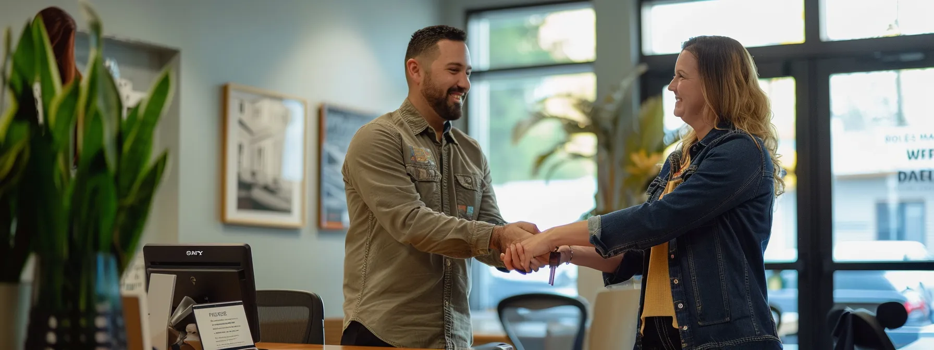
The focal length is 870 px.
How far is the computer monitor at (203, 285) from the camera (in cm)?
217.0
